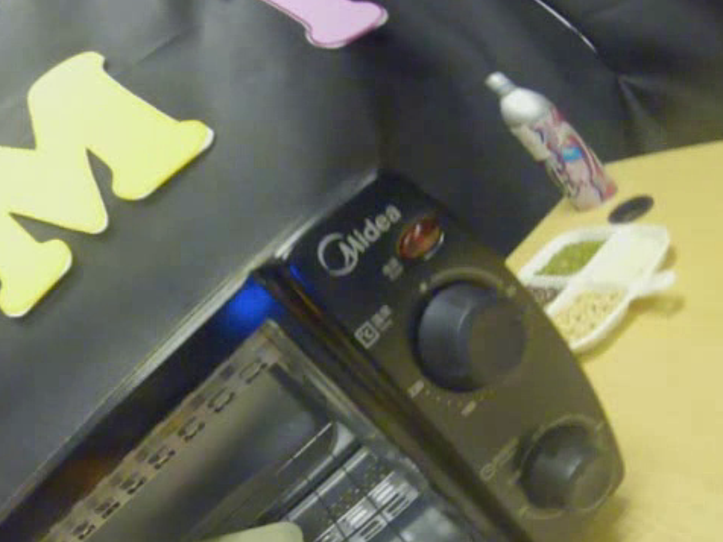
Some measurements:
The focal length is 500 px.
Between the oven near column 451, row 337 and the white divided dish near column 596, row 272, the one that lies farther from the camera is the white divided dish.
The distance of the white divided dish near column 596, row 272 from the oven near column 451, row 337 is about 299 mm.
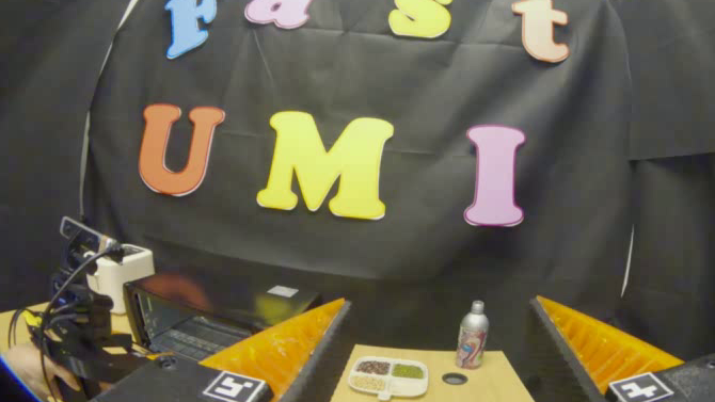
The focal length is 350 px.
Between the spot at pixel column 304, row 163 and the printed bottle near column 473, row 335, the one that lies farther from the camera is the spot at pixel column 304, row 163.
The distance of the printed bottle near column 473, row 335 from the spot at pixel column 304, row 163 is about 623 mm.
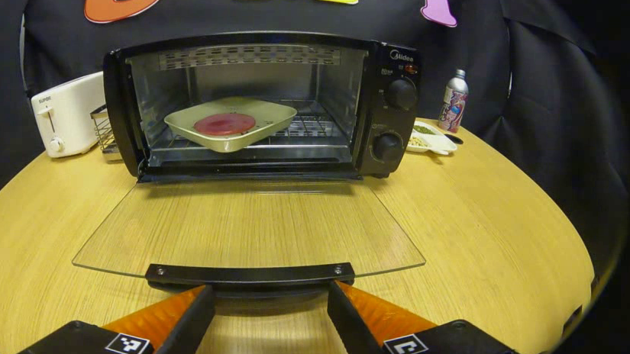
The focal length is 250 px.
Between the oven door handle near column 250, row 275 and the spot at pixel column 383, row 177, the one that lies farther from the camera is the spot at pixel column 383, row 177.
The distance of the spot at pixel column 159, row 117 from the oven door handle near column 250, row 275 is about 252 mm.
